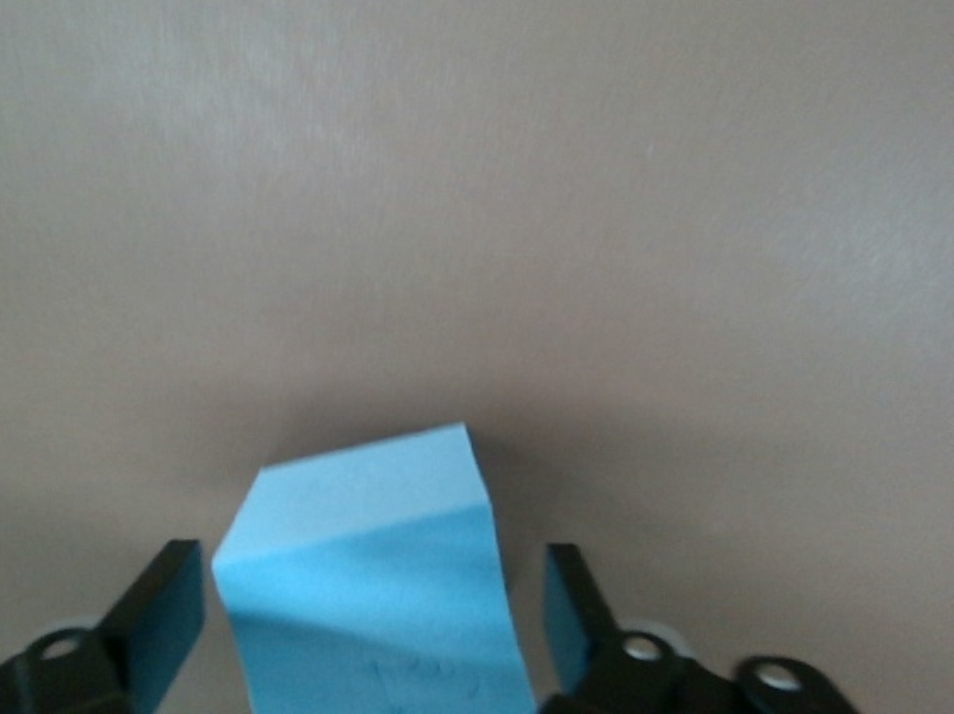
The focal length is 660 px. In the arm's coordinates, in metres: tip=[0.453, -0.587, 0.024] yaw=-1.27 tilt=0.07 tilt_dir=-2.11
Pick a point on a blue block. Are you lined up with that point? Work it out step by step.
Blue block: pixel (367, 577)
Where the gripper would land: (374, 562)
Error right in the picture ~ 0.000 m
Error up in the picture ~ 0.010 m (measured in the arm's xy plane; from this camera angle, the point appears below the landing spot)
Picture right, in the arm's axes = (cos(yaw), sin(yaw)) = (cos(-1.27), sin(-1.27)) = (0.296, -0.955)
Picture up, in the arm's axes = (-sin(yaw), cos(yaw)) = (0.955, 0.296)
Move = error right * picture right + error up * picture up = 0.000 * (0.296, -0.955) + 0.010 * (0.955, 0.296) = (0.010, 0.003) m
Goal = tip + move = (0.453, -0.587) + (0.010, 0.003) = (0.463, -0.584) m
Length of the move = sqrt(0.010**2 + 0.003**2) = 0.010 m
Lined up (within 0.02 m)? 0.010 < 0.02, so yes
